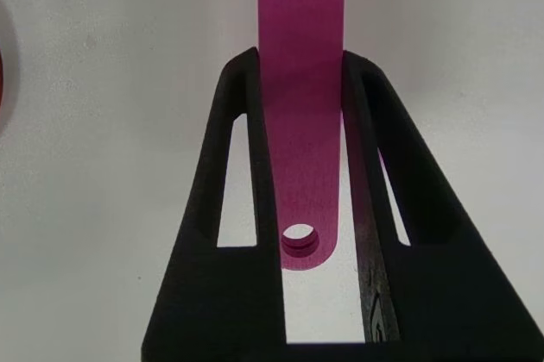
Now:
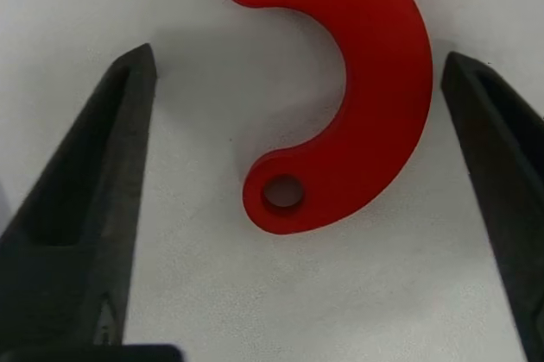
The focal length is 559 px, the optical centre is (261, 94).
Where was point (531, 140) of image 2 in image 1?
on the gripper
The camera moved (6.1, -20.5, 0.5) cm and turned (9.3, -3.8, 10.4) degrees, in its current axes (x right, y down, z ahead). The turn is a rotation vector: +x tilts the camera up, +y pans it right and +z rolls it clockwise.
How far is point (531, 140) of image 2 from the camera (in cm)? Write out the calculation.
Match in image 1: it moves with the camera, so can't triangulate
Estimated depth ~ 10.0 cm
